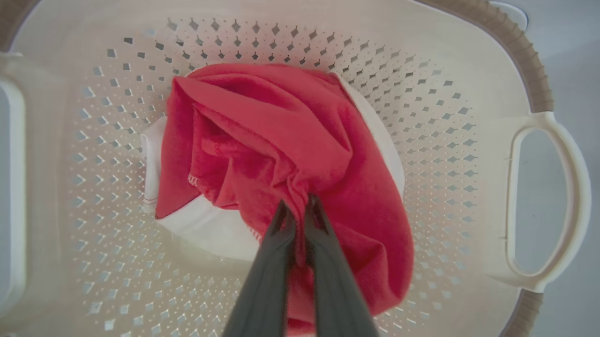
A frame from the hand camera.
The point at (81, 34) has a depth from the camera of 5.5 in.
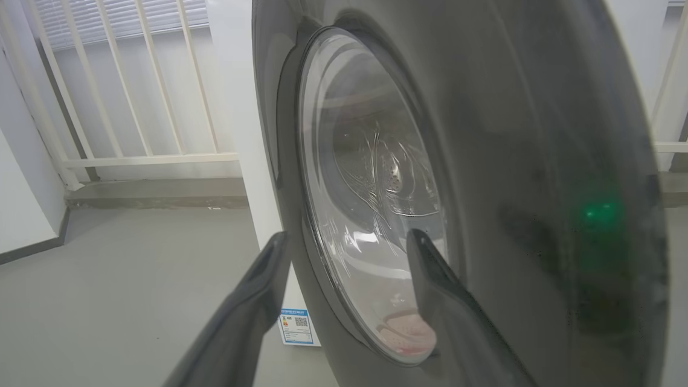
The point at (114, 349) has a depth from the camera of 29.8 in.
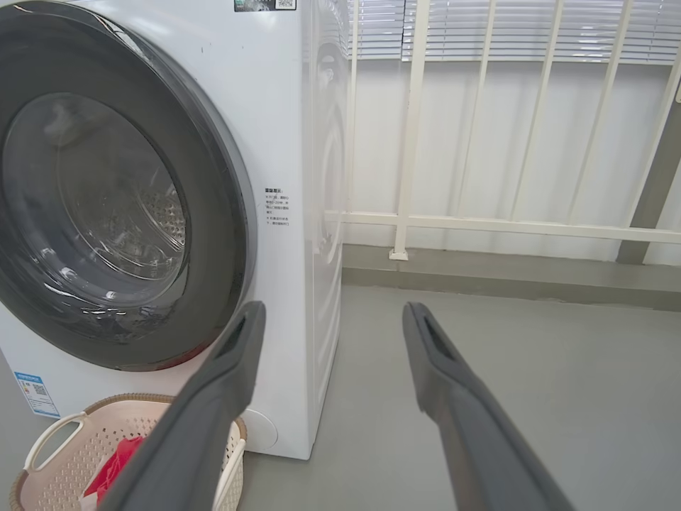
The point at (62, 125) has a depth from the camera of 18.3 in.
